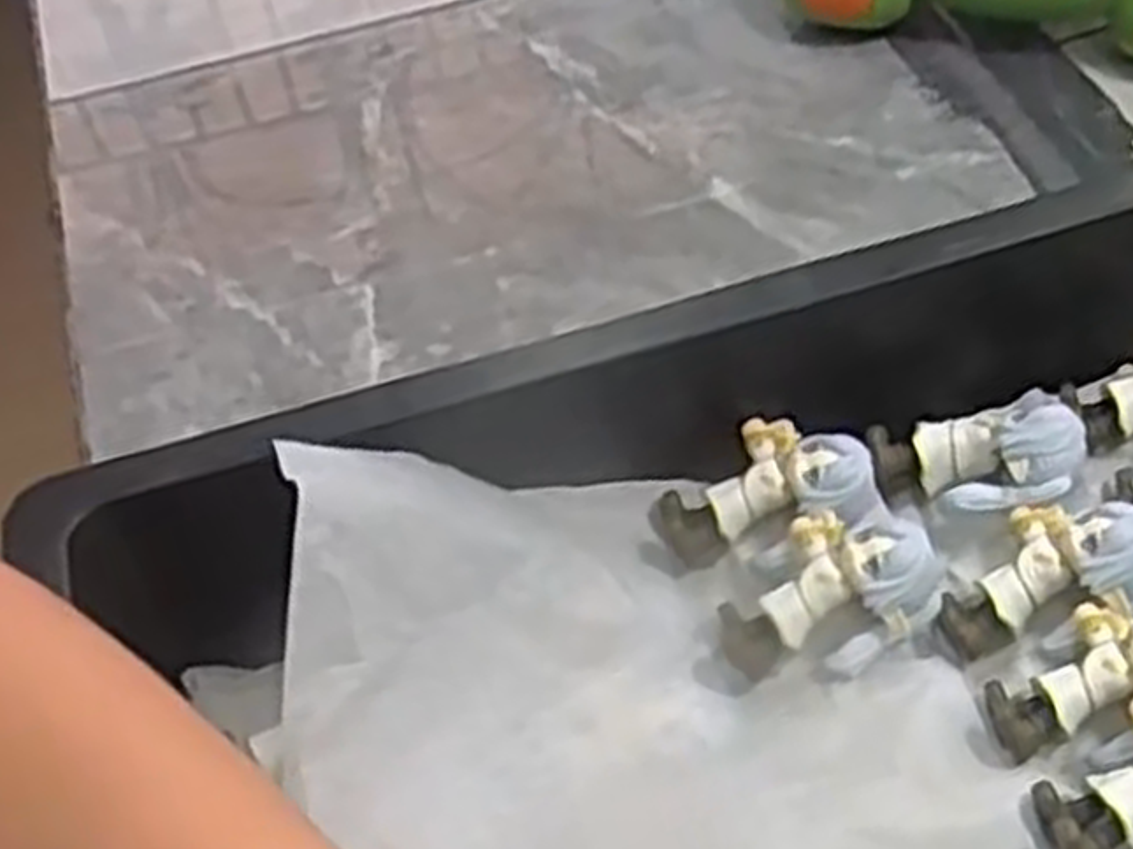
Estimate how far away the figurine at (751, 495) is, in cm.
41.6
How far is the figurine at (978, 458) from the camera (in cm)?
41.5
